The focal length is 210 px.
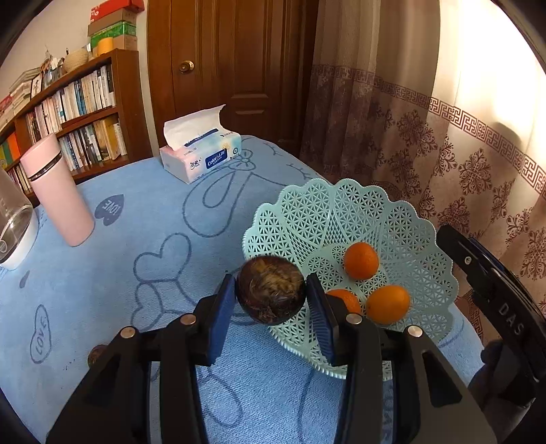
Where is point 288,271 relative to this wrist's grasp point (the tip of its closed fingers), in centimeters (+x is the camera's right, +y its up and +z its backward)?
(1.0, 0.9, 1.8)

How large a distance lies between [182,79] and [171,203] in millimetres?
878

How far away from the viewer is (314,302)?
0.10 meters

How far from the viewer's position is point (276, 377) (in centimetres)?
13.7

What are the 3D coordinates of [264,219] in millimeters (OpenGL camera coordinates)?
(-6, 5, -203)

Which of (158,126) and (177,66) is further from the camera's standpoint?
(158,126)

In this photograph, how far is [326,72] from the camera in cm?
63.8

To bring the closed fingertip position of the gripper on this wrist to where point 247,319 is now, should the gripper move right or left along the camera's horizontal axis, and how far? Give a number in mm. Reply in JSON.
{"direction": "left", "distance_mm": 21}

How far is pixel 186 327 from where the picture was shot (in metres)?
0.07

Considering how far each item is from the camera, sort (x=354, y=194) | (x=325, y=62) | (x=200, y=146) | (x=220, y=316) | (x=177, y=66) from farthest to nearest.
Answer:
(x=177, y=66) > (x=325, y=62) > (x=200, y=146) > (x=354, y=194) > (x=220, y=316)

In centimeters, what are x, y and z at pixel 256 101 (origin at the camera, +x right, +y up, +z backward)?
(-7.3, 62.4, -93.5)

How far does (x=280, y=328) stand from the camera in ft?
0.42

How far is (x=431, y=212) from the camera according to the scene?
466 mm

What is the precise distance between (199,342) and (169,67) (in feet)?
3.67

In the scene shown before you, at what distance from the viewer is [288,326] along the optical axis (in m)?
0.14

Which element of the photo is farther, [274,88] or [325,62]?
[274,88]

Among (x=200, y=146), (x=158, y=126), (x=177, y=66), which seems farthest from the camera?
(x=158, y=126)

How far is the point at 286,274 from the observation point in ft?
0.36

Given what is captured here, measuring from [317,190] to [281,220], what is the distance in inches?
2.35

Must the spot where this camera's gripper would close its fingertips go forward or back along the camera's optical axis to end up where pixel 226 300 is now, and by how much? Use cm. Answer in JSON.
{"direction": "back", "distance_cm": 3.7}

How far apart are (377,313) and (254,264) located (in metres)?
0.12

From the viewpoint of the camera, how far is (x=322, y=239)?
0.24 meters

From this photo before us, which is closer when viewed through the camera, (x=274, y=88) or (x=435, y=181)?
(x=435, y=181)

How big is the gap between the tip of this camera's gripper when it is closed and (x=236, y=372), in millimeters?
89

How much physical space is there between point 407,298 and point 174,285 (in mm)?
225

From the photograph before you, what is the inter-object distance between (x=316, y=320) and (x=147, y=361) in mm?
79

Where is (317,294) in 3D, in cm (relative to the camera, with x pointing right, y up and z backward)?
(2.3, -3.4, -9.7)
